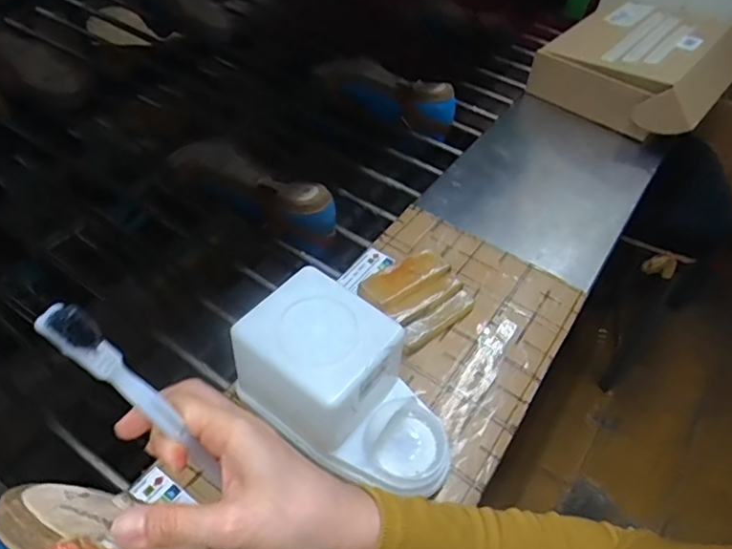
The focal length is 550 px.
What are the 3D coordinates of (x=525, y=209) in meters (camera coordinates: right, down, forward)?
(0.208, -0.085, 0.719)

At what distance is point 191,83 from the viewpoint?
112.9cm

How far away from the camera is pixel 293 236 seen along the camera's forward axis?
0.708 meters

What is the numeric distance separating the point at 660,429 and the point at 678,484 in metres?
0.152

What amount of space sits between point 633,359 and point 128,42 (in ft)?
4.937

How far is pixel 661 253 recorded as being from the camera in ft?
3.667

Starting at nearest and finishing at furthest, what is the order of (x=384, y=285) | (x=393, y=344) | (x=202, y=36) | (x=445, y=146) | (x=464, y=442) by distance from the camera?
(x=393, y=344), (x=464, y=442), (x=384, y=285), (x=445, y=146), (x=202, y=36)

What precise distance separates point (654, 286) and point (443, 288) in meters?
1.183

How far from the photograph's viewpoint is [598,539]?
36.4 centimetres

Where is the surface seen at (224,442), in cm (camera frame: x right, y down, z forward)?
(-7.1, 8.4, 27.4)

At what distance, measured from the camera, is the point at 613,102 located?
2.715ft

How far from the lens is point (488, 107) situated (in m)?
0.974

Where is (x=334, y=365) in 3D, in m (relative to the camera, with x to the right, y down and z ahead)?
(-0.023, 0.068, 0.411)

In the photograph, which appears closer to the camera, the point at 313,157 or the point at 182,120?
the point at 313,157

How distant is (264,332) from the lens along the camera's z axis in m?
0.416

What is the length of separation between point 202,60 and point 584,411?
1242mm

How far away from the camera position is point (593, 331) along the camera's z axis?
156.2 cm

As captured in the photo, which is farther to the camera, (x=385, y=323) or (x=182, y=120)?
(x=182, y=120)

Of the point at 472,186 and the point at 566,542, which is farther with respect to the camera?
the point at 472,186

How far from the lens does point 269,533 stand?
0.257 m

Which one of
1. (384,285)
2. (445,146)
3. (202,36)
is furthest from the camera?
(202,36)

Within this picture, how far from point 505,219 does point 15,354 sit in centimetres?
77.7
